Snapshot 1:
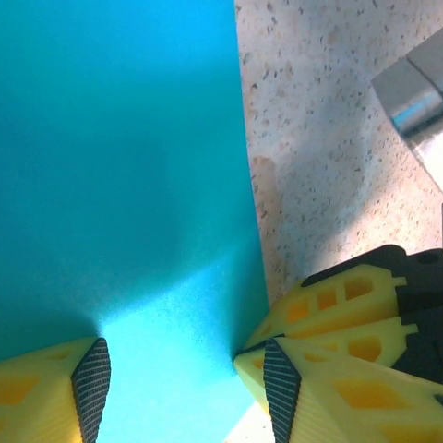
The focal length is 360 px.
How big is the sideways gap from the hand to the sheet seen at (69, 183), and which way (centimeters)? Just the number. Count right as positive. -2.4
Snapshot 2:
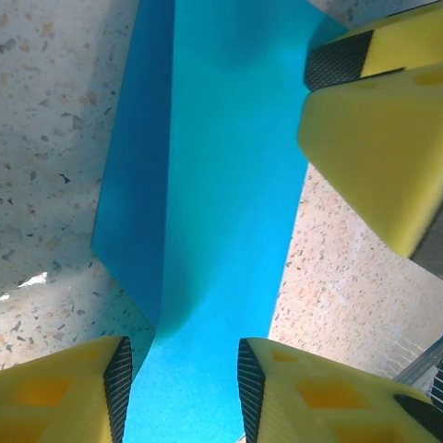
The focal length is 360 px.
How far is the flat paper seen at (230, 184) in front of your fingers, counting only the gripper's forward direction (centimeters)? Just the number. 5.7
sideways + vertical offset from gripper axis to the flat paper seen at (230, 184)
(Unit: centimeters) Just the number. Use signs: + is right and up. (1.7, 2.4)
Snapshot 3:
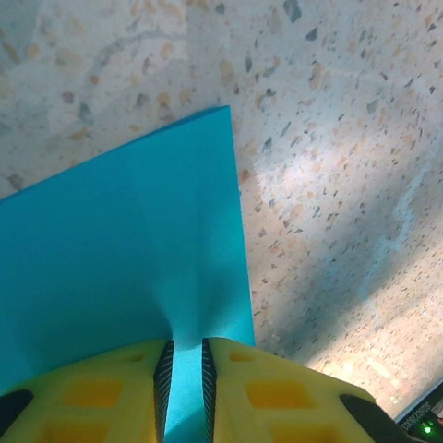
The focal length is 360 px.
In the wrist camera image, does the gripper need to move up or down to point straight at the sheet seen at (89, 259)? up
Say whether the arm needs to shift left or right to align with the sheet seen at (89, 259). left
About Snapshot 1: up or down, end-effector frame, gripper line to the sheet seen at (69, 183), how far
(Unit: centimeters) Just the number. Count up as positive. 4.6
